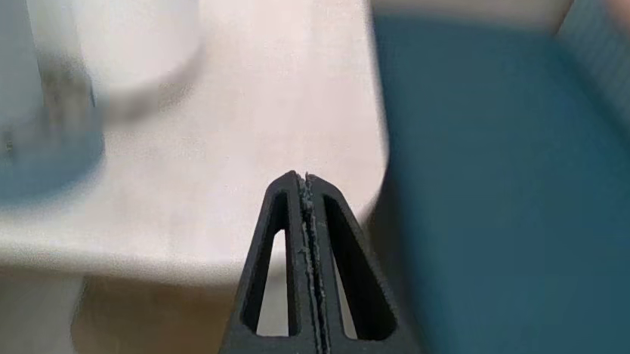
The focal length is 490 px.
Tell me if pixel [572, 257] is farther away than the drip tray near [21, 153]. Yes.
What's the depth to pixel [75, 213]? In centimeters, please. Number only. 31.8
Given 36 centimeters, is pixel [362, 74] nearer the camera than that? No.
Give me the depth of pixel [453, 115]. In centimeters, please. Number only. 105.4
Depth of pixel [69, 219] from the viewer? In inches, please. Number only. 12.4
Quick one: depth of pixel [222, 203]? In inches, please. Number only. 13.6
